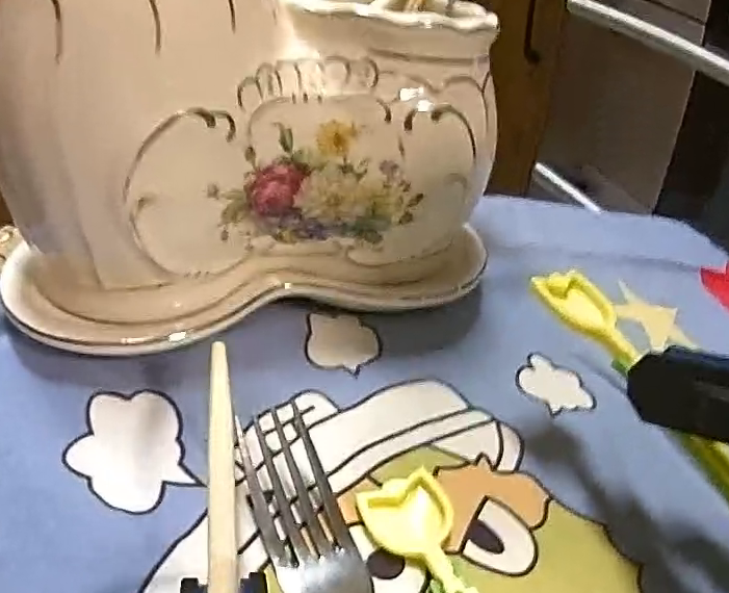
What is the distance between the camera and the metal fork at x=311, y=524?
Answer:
16.7 cm
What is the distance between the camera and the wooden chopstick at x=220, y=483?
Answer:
13.4 cm
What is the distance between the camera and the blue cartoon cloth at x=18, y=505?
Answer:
15.1 cm
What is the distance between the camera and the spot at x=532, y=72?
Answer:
76.4 cm
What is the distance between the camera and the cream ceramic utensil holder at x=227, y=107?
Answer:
16.3 cm
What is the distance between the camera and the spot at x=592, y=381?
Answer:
24.3 cm
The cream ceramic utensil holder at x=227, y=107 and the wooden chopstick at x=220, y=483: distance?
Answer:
9.6 cm
